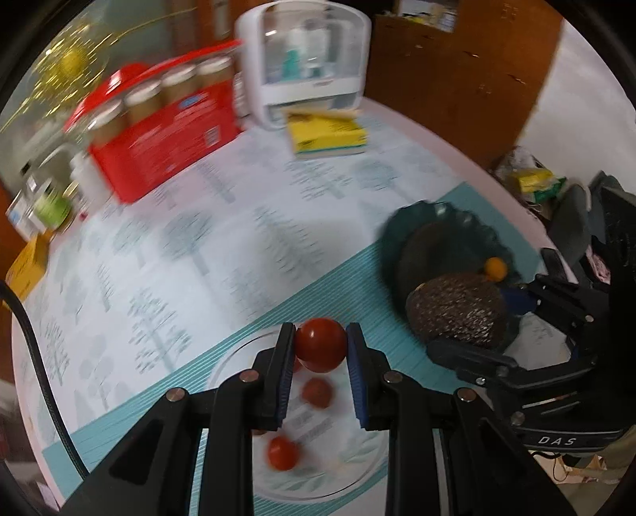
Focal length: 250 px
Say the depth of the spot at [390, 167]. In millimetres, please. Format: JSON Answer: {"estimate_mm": 407}
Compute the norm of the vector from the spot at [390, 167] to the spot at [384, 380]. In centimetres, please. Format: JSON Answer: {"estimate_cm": 41.6}
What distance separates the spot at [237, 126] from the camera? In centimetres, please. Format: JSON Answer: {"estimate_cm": 42.6}
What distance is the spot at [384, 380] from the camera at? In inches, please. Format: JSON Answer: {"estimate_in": 2.9}
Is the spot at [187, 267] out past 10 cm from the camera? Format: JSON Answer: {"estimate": true}
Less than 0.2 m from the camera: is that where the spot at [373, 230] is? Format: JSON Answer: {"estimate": false}
